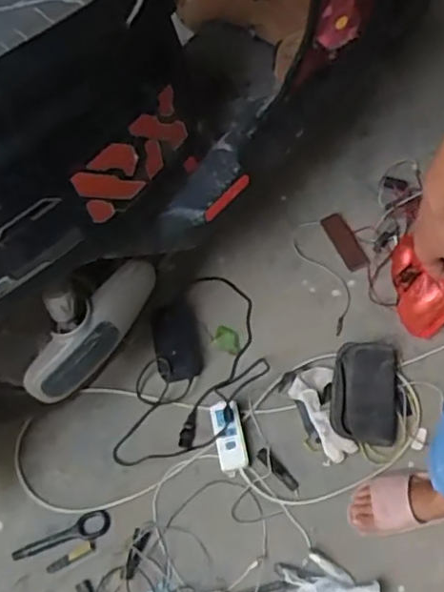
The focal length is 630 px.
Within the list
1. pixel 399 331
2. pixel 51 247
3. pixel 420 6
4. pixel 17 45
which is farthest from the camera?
pixel 420 6

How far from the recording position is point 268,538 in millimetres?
1245

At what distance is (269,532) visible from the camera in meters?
1.249

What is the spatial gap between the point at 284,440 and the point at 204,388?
0.722 feet

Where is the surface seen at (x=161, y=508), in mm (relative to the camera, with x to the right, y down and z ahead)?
(-121, 434, 1313)

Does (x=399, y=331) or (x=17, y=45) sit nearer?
(x=17, y=45)

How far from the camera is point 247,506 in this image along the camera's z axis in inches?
50.48

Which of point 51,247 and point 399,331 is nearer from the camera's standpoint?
point 51,247

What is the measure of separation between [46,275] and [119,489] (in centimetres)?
53.7

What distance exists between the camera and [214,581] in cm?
122.1

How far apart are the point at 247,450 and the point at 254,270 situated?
0.453m

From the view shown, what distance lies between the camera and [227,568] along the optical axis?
123.2 centimetres

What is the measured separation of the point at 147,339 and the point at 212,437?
27.7 cm

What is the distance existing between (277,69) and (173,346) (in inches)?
25.14

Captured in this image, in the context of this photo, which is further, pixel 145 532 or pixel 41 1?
pixel 145 532

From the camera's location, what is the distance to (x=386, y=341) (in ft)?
4.518

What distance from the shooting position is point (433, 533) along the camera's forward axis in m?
1.198

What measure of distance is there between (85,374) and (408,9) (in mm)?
1259

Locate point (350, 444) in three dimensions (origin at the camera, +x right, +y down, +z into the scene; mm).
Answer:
(266, 306, 1291)

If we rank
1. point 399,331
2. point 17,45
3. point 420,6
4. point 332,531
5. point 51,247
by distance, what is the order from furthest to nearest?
point 420,6 > point 399,331 > point 332,531 > point 51,247 > point 17,45

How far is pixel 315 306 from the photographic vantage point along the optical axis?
1.485m

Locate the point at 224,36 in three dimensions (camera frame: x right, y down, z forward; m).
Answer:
(0.008, -0.634, 1.528)

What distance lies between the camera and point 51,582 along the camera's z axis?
1290 millimetres
